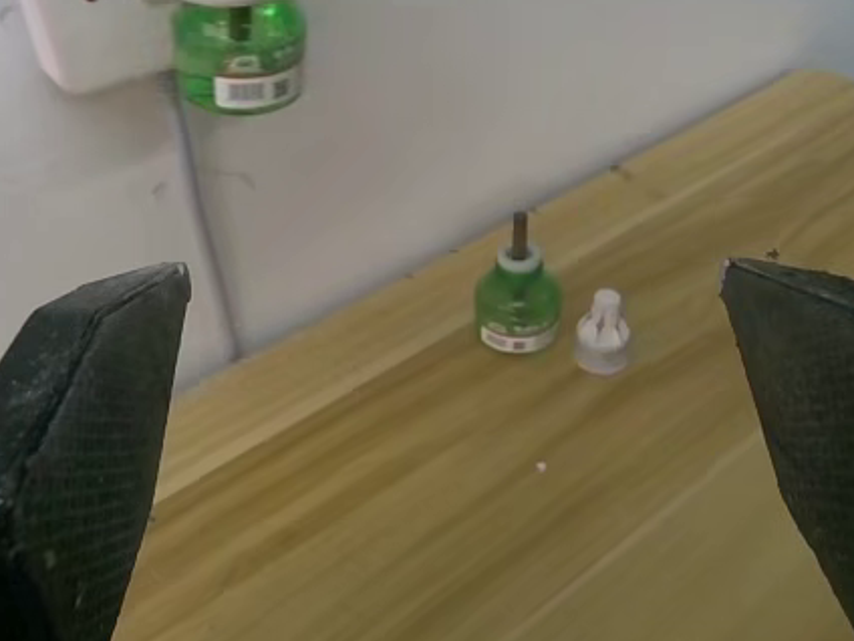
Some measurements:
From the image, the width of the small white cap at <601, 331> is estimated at 2.6 cm.
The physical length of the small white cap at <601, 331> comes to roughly 4.2 cm.
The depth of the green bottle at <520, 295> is 41.0 cm.
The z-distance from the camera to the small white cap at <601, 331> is 39.4 cm.
